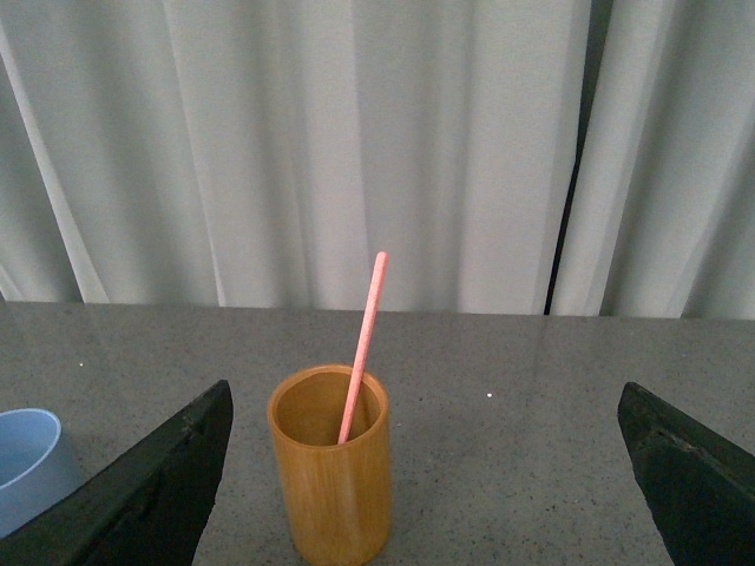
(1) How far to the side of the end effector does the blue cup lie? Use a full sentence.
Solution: The sideways correction needed to align the end effector with the blue cup is 23.2cm left.
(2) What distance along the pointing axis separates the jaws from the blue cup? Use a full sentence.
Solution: The blue cup lies ahead of the gripper tips, along the gripper axis, by 12.9cm.
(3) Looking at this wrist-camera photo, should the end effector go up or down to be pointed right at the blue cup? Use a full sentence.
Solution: Aiming the end effector at the blue cup requires, in the camera image, a move down.
